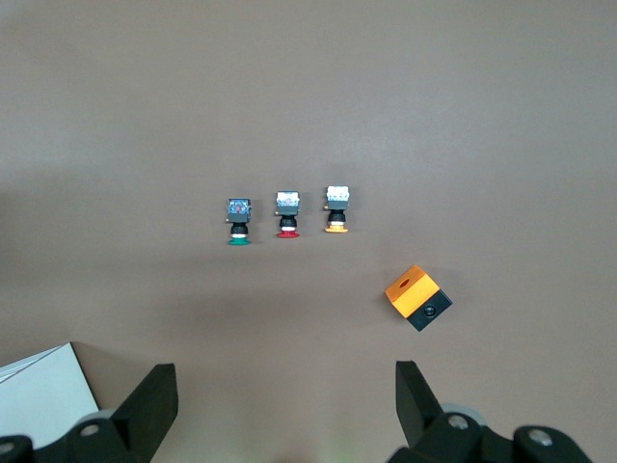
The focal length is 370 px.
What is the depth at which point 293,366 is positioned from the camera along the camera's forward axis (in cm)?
69.0

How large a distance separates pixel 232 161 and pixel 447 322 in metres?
0.477

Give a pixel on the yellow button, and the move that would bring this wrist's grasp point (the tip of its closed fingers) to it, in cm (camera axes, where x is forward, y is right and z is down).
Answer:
(335, 210), offset (46.6, 5.3, -9.7)

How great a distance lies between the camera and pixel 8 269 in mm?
684

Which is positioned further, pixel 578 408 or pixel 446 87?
pixel 578 408

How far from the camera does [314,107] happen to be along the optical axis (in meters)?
0.630

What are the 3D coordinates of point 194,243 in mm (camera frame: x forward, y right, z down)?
(667, -208, 19)

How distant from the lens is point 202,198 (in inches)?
25.84

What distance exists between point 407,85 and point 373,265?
1.021 ft

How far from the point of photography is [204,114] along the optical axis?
63.8 cm

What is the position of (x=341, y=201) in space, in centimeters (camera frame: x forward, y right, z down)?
(62.2, 5.2, -5.3)

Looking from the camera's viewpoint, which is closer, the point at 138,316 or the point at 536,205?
the point at 536,205

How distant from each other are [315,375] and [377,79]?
53.5cm

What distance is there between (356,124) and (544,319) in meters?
0.482

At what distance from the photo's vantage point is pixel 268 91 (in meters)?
0.629

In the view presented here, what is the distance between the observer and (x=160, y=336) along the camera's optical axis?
27.20 inches

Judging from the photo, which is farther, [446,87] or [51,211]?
[51,211]

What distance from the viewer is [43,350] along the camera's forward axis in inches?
27.59
